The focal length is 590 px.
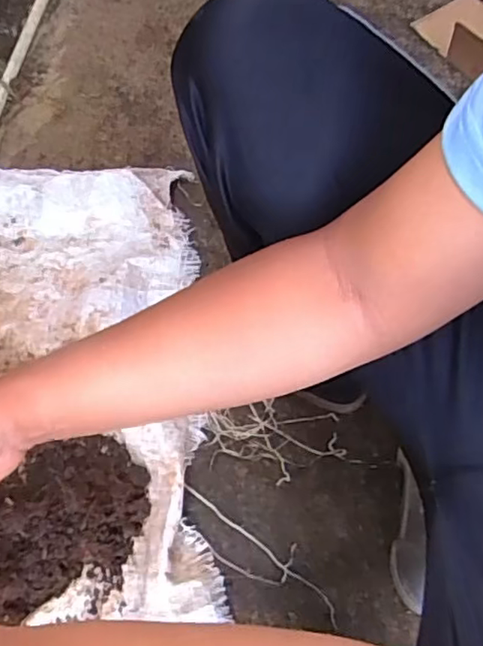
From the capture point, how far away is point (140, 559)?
695 millimetres

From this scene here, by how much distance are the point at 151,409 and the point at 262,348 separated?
8.7 centimetres

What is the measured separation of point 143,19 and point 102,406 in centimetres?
87.0

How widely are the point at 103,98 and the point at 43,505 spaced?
64.1 cm

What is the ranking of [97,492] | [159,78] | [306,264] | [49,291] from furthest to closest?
[159,78], [49,291], [97,492], [306,264]

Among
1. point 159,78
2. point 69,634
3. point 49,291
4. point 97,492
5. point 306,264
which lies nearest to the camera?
point 69,634

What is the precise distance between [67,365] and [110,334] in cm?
3.6

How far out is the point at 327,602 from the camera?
69.8 centimetres

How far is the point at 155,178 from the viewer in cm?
87.0

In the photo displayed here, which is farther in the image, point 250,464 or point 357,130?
point 250,464

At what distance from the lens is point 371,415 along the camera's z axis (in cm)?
76.7

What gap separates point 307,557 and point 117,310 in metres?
0.379

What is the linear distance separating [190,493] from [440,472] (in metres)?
0.365

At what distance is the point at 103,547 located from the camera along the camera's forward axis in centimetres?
69.1

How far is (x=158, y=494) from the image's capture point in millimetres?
714

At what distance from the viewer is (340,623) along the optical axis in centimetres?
69.2

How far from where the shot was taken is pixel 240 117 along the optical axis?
40.3cm

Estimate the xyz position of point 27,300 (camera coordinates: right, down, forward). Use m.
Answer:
(-0.288, -0.032, 0.782)

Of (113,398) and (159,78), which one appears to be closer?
(113,398)

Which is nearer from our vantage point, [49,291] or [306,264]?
[306,264]

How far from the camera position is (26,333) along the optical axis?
2.497ft

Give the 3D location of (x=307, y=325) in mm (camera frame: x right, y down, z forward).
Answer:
(42, 1, 390)

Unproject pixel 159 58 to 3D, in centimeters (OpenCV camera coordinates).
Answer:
(-14.3, -45.7, 98.3)
